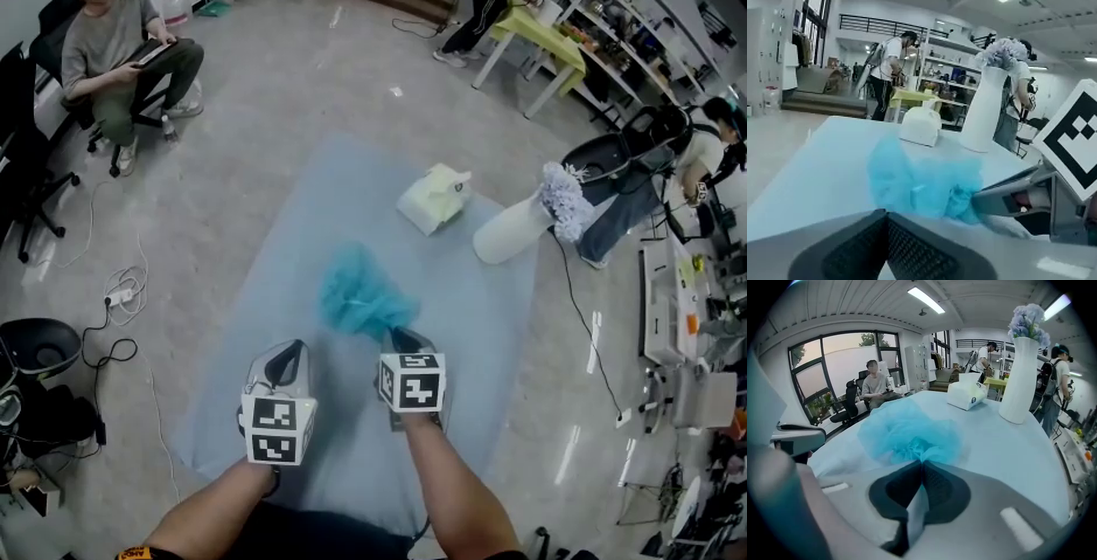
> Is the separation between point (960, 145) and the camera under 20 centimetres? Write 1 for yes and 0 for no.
0
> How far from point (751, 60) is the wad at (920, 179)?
Roughly 336 centimetres in a straight line.
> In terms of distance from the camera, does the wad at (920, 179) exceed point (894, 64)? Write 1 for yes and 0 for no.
0
